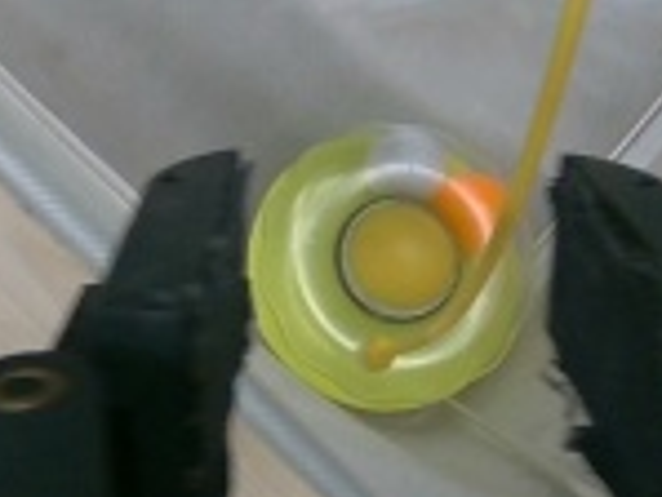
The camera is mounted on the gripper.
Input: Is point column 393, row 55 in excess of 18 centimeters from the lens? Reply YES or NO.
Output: YES.
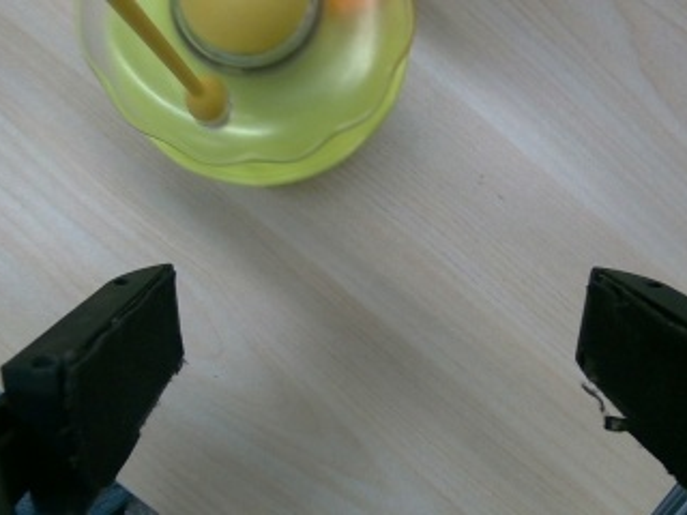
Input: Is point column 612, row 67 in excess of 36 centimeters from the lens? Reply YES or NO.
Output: NO.
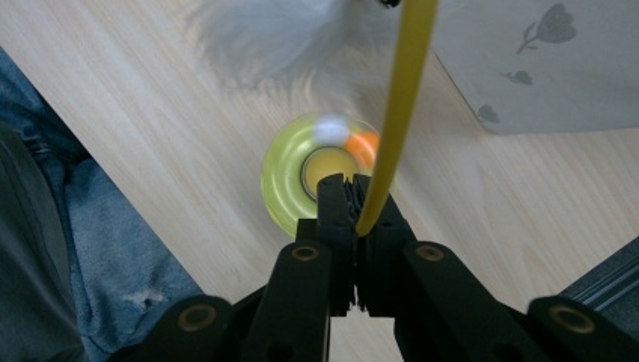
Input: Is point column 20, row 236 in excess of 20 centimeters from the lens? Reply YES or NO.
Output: YES.
